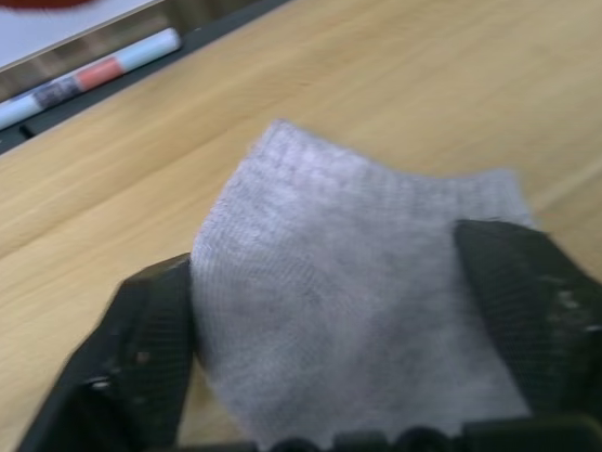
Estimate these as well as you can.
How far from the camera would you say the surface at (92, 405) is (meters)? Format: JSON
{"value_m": 0.063}
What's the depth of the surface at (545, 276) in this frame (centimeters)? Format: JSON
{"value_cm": 7.1}
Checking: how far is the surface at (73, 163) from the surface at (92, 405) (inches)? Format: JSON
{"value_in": 3.8}
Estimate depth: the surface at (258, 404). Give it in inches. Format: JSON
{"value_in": 3.4}
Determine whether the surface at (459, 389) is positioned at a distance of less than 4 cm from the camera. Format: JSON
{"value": false}
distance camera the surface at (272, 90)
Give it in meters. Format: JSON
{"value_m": 0.143}
